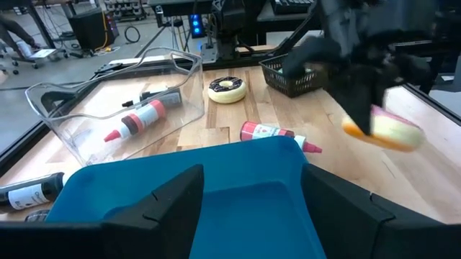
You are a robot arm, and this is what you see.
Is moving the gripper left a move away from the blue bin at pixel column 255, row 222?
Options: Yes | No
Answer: Yes
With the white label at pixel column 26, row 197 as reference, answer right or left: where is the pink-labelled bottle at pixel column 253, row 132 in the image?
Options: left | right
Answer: right
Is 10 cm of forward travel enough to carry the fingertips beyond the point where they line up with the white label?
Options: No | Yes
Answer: No
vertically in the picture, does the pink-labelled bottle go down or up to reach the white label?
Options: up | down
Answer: down
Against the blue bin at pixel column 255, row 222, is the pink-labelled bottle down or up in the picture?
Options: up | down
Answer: up
